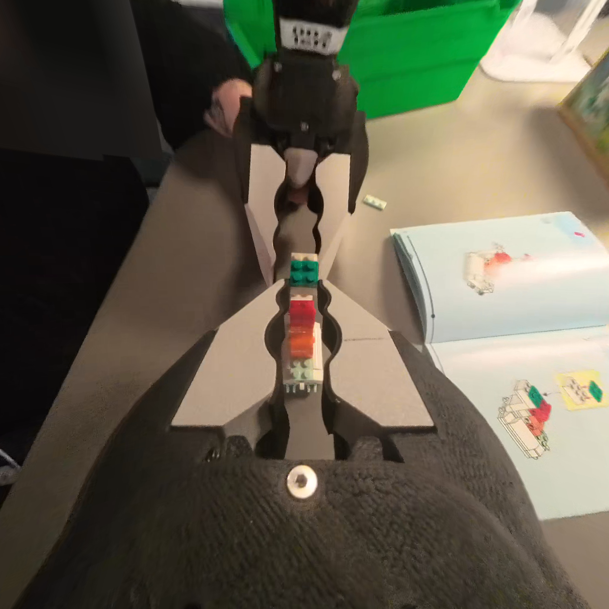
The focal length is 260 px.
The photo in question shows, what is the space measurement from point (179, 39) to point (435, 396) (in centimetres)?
38.8

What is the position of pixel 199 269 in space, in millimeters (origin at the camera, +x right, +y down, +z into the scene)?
(-100, -34, 245)

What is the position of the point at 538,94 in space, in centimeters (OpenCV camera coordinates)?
(34.9, -31.2, 38.1)

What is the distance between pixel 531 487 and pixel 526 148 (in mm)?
384

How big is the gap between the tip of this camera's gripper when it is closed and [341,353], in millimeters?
75

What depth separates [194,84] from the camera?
27.2 centimetres

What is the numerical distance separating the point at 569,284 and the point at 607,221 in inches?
5.71

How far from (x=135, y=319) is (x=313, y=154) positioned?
0.666 feet

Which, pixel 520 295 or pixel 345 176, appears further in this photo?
pixel 520 295

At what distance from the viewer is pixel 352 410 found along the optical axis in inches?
2.67

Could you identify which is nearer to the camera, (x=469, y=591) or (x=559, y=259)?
(x=469, y=591)

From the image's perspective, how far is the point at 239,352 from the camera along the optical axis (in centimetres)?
8.6

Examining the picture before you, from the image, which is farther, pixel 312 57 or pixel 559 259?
pixel 559 259

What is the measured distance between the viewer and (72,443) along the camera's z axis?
18.3 cm

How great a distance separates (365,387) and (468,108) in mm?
472

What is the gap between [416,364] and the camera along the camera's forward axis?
8.1cm

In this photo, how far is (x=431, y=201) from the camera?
288mm

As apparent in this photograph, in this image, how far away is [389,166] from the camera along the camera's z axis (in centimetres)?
31.1

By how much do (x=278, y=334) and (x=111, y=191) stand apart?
25.7 centimetres

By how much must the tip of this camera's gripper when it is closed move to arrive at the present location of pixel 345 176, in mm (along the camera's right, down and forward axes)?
(30, -78, 30)

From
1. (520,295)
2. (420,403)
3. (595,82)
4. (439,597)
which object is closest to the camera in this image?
(439,597)

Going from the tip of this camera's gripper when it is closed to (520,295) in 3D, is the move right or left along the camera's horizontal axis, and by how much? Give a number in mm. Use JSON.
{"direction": "right", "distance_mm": 183}

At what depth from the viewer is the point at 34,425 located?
21.7cm

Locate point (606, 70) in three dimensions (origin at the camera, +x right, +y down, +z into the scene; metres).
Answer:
(0.364, -0.281, 0.308)

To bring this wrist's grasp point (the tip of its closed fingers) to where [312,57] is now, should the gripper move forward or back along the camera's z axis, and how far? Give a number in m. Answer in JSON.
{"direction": "forward", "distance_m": 0.019}

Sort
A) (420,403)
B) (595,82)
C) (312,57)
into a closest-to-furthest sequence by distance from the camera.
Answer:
(420,403) < (312,57) < (595,82)

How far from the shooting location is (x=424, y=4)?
374 millimetres
